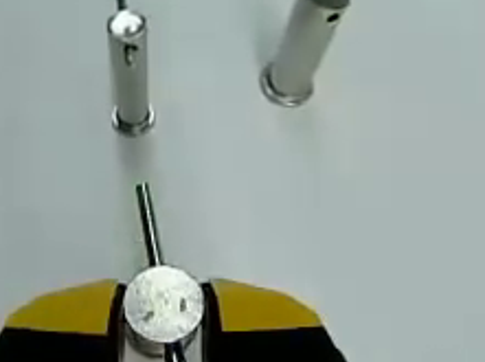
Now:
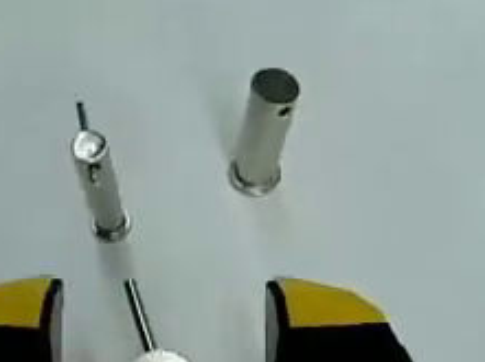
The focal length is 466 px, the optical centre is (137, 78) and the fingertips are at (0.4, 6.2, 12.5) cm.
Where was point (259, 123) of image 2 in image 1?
[302, 28]
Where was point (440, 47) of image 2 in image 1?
out of view
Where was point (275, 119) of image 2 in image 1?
[321, 25]
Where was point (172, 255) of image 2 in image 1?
[193, 160]
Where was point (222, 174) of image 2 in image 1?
[254, 80]
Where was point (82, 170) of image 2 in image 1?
[116, 50]
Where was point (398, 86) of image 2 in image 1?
[432, 23]
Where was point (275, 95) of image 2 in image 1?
out of view
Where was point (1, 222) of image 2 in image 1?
[15, 108]
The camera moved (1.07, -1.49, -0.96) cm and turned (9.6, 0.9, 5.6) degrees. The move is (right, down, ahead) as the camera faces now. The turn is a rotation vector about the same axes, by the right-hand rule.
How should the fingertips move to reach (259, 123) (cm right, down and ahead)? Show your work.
In image 1: (302, 28)
Lens distortion: too large to triangulate
Estimated depth ≈ 18.2 cm
Right of the camera = (x − centre x) × depth ÷ focal length = (259 − 137) × 18.2 ÷ 466 = 4.8 cm
Down from the camera = (y − centre y) × depth ÷ focal length = (123 − 78) × 18.2 ÷ 466 = 1.8 cm
Offset = (right, down, depth) − fingertips = (4.8, 1.8, 18.2) − (0.4, 6.2, 12.5) = (4.4, -4.4, 5.7) cm
Between the fingers? no
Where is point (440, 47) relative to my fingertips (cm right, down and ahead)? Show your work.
In image 1: out of view, so can't triangulate
Estimated depth ≈ 27.2 cm
Right of the camera ≈ 20.8 cm
Down from the camera ≈ -2.2 cm
Offset = (right, down, depth) − fingertips = (20.8, -2.2, 27.2) − (0.4, 6.2, 12.5) = (20.4, -8.4, 14.7) cm
Between the fingers? no
